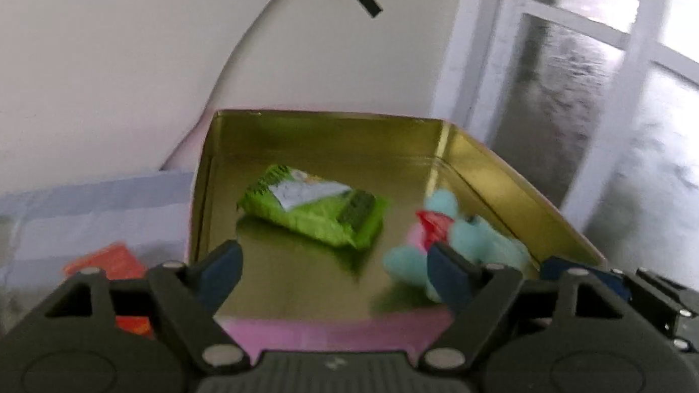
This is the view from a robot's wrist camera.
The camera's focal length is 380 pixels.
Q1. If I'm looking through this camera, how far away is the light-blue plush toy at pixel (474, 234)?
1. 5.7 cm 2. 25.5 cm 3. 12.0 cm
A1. 2.

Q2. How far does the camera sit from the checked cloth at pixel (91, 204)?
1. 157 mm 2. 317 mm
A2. 2.

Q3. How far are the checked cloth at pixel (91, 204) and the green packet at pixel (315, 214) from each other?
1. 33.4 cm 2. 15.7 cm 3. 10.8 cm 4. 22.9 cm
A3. 4.

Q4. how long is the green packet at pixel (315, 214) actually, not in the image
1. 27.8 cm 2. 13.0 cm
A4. 2.

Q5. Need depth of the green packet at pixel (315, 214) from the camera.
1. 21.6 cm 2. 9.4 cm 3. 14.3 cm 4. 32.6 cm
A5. 4.

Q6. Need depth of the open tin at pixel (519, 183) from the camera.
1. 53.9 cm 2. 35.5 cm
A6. 2.

